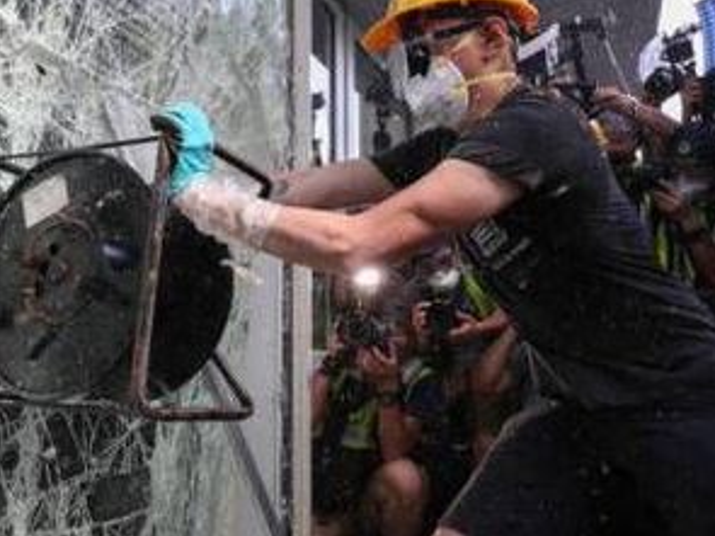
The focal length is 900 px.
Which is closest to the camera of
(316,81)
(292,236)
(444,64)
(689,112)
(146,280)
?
(146,280)

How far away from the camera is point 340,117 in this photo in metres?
5.12

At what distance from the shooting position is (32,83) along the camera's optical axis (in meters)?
1.65

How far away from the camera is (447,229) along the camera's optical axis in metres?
1.57

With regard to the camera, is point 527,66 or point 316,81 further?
point 316,81

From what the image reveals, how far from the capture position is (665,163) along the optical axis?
3.35m

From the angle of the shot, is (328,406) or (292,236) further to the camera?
(328,406)

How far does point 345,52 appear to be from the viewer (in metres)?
5.35

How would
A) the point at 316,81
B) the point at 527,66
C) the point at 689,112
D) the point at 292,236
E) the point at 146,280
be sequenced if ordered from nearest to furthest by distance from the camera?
1. the point at 146,280
2. the point at 292,236
3. the point at 527,66
4. the point at 689,112
5. the point at 316,81

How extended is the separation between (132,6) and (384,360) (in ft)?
5.98

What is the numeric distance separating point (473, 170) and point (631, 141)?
6.84 ft

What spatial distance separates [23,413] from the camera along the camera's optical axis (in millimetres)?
1631

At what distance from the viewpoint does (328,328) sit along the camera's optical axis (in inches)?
172

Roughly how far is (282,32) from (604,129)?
140 centimetres

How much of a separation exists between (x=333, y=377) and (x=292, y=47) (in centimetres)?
141

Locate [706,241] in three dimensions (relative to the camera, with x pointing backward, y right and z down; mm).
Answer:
(-3200, 1249, -95)

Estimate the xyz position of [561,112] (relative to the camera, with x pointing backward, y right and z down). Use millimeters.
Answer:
(-1733, 392, -298)

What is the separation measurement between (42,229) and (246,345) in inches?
47.3

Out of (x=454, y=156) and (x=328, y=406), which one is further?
(x=328, y=406)

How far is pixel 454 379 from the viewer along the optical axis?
3467 mm

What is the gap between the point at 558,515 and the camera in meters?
1.84

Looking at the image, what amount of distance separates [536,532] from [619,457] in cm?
23

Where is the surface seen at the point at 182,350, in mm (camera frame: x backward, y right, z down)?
(-1450, -280, 133)
